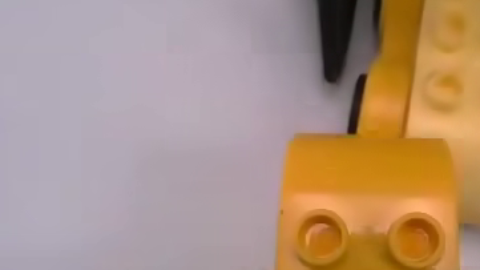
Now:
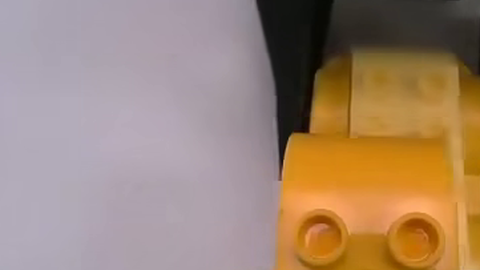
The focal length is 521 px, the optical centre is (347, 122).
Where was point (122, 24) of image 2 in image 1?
out of view
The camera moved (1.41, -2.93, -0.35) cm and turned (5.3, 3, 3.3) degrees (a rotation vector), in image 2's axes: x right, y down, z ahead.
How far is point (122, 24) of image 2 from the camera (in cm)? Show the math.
In image 1: out of view, so can't triangulate
Estimated depth ≈ 20.7 cm
